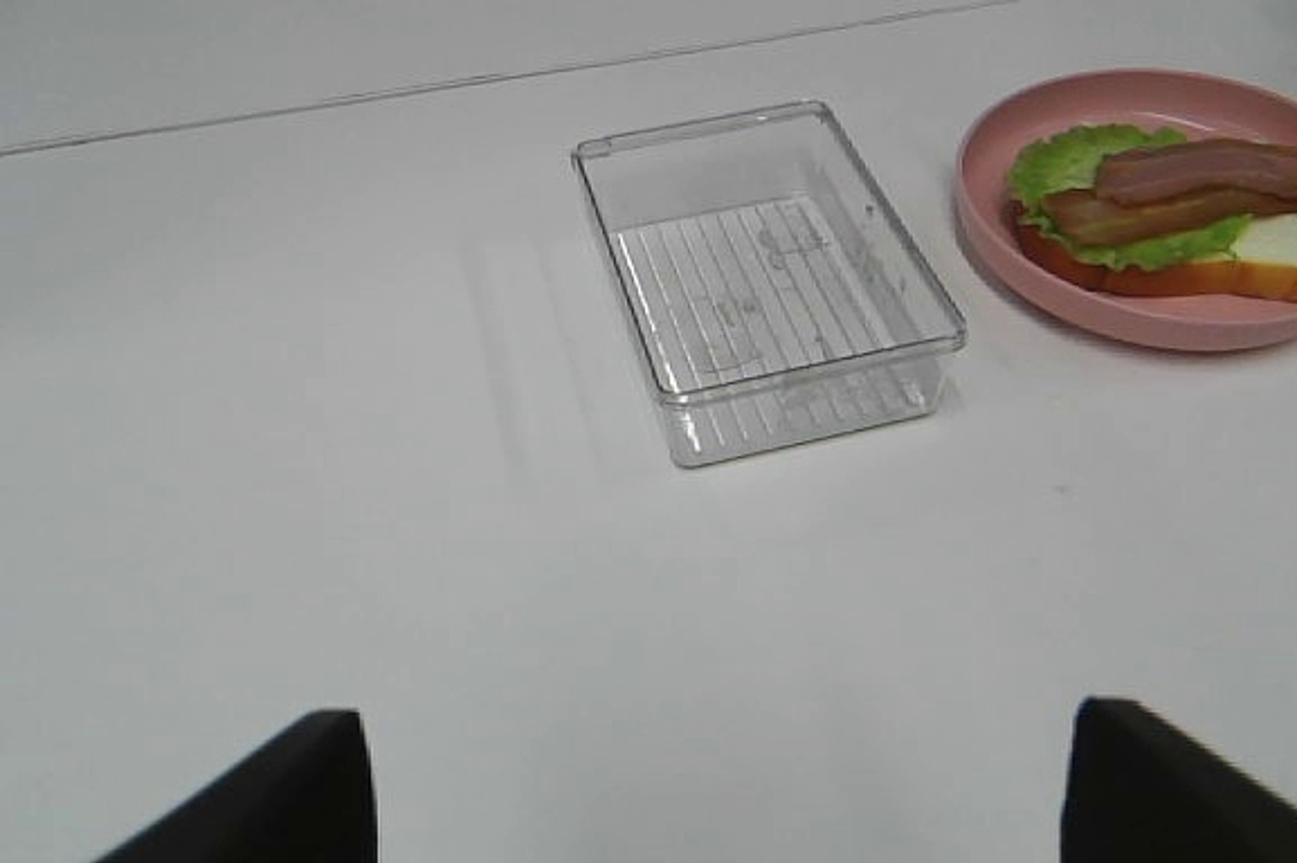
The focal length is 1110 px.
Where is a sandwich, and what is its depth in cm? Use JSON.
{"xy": [1131, 212], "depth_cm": 52.7}
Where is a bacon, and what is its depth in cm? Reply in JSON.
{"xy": [1152, 174], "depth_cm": 52.7}
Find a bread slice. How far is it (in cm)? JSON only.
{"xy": [1271, 264], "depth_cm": 51.6}
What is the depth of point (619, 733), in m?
0.393
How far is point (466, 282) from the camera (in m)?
0.557
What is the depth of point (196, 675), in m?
0.411
